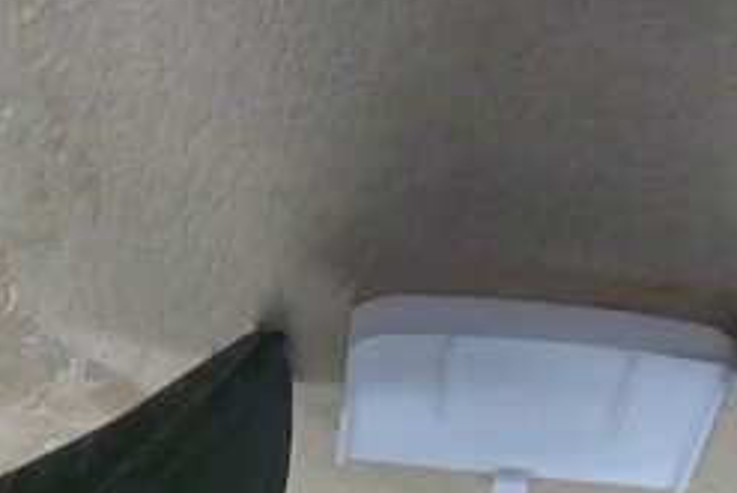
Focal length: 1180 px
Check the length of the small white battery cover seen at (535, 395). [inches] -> At full length, the small white battery cover seen at (535, 395) measures close to 1.8 in.
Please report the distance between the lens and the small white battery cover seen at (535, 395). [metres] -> In camera coordinates, the small white battery cover seen at (535, 395) has a depth of 0.145 m.
